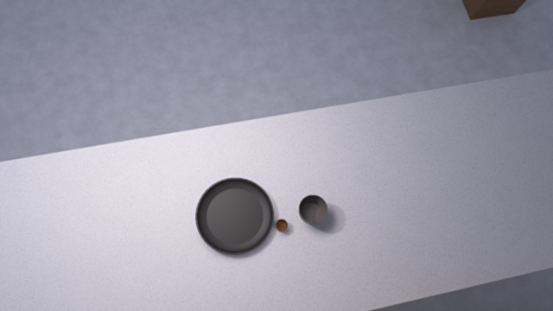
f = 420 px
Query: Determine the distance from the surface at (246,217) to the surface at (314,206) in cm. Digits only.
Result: 17
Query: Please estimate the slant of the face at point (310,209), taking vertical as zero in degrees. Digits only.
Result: 90
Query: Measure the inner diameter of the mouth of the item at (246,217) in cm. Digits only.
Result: 18
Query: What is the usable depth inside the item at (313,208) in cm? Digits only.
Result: 5
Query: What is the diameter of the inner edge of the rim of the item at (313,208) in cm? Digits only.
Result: 7
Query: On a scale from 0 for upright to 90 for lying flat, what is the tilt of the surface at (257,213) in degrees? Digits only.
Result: 90
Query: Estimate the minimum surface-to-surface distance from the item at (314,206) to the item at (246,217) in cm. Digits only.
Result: 6
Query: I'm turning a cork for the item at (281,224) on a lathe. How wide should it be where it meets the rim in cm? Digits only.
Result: 3
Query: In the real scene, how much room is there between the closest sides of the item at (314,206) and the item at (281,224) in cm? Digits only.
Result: 3
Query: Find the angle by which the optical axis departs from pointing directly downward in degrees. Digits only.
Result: 20
